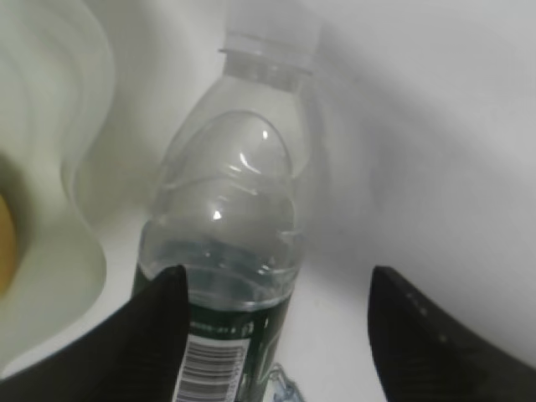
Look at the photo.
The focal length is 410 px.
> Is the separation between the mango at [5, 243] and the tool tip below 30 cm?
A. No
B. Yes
B.
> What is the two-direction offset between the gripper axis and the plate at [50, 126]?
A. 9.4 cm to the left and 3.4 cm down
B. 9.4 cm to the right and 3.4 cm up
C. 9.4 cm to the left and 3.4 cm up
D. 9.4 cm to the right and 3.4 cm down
C.
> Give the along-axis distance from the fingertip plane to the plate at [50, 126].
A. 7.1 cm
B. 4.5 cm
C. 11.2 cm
A.
